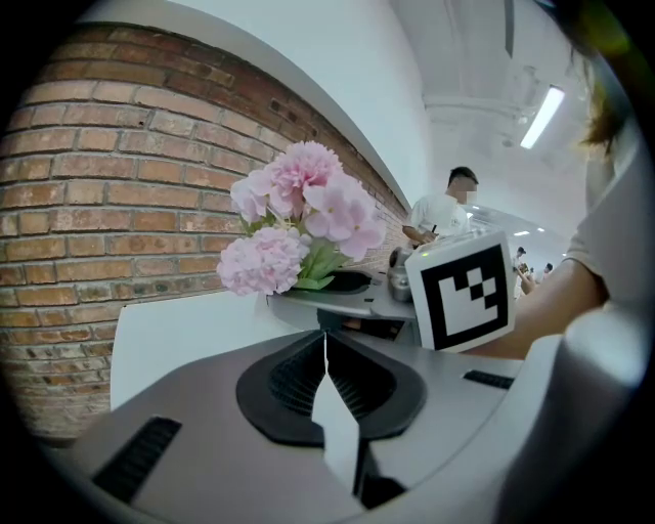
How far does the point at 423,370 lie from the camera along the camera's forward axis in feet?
0.178

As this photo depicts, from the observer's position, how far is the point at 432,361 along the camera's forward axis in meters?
0.060

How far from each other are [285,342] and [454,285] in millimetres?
103

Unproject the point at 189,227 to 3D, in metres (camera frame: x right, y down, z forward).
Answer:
(-0.356, -0.083, 0.321)

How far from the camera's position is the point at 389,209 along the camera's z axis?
141.2 centimetres

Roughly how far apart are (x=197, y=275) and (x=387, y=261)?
6.449 feet

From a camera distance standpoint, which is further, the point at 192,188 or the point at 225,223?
the point at 225,223

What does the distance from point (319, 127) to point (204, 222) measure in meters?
0.561

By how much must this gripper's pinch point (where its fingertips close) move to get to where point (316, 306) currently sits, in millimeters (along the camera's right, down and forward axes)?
(-16, -16, 8)

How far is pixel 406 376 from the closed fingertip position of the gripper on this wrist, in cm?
6.3

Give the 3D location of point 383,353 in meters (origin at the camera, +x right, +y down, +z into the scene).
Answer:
(0.030, 0.050, 0.072)

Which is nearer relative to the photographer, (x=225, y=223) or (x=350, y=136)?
(x=225, y=223)

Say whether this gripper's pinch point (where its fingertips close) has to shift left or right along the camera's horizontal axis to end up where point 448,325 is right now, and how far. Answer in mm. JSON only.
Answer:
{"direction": "right", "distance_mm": 60}

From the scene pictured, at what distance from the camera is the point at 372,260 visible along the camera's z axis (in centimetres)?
143.9

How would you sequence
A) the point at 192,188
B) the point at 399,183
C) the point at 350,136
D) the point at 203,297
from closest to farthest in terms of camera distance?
the point at 192,188, the point at 203,297, the point at 350,136, the point at 399,183

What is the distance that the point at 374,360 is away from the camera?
6.6cm

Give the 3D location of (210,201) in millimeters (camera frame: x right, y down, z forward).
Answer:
(-311, -157, 342)

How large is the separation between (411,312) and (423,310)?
1.0cm

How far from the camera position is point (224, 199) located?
37.1 centimetres

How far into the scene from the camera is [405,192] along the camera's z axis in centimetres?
124.4

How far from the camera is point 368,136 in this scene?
0.564m

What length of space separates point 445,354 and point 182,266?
0.528 m

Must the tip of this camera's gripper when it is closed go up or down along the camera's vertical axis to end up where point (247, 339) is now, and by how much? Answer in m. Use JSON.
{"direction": "down", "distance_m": 0.131}

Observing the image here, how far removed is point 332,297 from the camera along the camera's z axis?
0.398 ft

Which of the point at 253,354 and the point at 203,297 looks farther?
the point at 203,297

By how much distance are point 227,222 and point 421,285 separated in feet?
1.589

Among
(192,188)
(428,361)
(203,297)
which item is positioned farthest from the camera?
(203,297)
